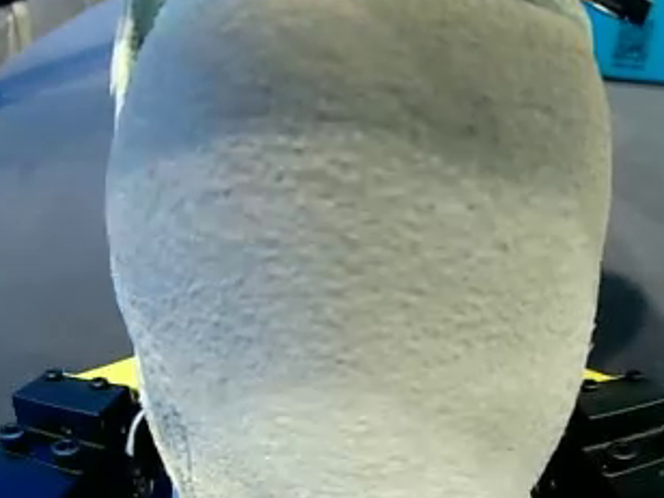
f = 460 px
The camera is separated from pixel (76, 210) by 20.4 cm.
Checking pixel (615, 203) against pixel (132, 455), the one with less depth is pixel (132, 455).
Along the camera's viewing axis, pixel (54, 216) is 20.1 cm out.
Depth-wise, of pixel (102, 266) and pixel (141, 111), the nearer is pixel (141, 111).
